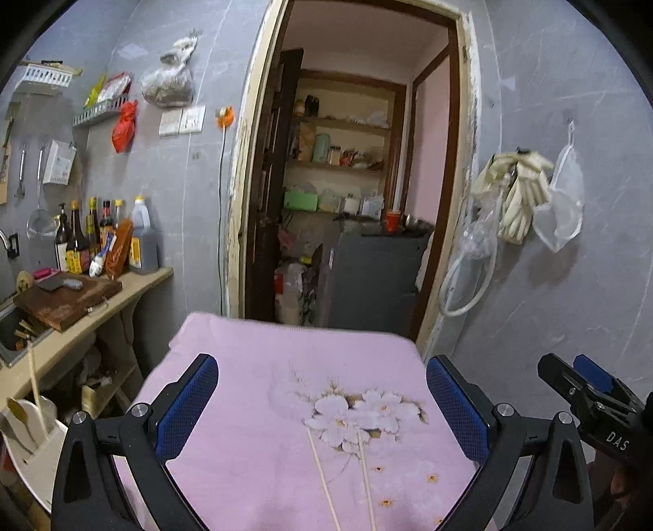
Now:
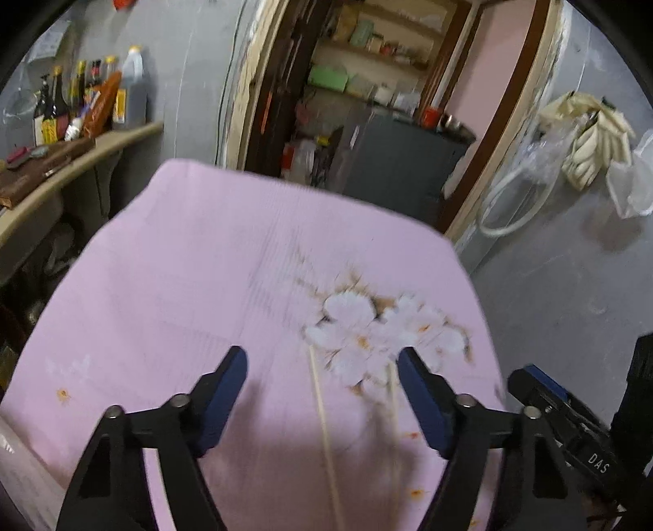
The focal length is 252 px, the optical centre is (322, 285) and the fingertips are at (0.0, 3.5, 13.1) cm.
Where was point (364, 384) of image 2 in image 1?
[344, 444]
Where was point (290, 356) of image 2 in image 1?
[296, 435]
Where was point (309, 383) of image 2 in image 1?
[309, 447]
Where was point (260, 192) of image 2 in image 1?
[263, 336]
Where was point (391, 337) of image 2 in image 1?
[360, 417]
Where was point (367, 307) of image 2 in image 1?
[343, 402]
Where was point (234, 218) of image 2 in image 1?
[249, 359]
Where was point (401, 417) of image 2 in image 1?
[369, 460]
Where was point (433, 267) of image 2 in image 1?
[393, 364]
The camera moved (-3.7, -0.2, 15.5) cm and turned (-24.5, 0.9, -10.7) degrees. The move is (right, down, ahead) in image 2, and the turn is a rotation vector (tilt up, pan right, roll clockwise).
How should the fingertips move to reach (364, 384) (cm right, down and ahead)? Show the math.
Same point in image 1: (344, 444)
Lens distortion: too large to triangulate
Depth by eye ≈ 18.5 cm
Right of the camera ≈ 3.3 cm
Down from the camera ≈ 7.8 cm
From the fingertips = (right, down, depth) − fingertips = (3.3, 7.8, 18.5) − (0.0, 3.5, 13.1) = (3.3, 4.3, 5.4) cm
Between the fingers? no
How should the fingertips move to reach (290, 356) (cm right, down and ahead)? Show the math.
Same point in image 1: (296, 435)
Lens distortion: too large to triangulate
Depth by eye ≈ 18.5 cm
Right of the camera ≈ -2.4 cm
Down from the camera ≈ 5.4 cm
From the fingertips = (right, down, depth) − fingertips = (-2.4, 5.4, 18.5) − (0.0, 3.5, 13.1) = (-2.4, 1.9, 5.4) cm
Between the fingers? no
